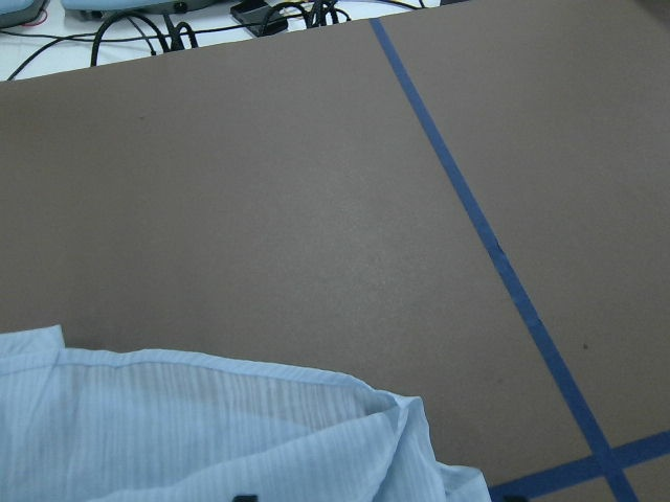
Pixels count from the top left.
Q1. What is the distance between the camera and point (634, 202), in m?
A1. 0.330 meters

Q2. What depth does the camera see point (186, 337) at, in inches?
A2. 11.1 inches

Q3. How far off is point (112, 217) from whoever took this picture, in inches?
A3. 13.0 inches

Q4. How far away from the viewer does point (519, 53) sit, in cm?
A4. 42.1 centimeters

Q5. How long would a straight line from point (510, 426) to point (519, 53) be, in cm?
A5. 32.0 centimeters

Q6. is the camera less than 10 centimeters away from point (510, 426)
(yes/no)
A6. No

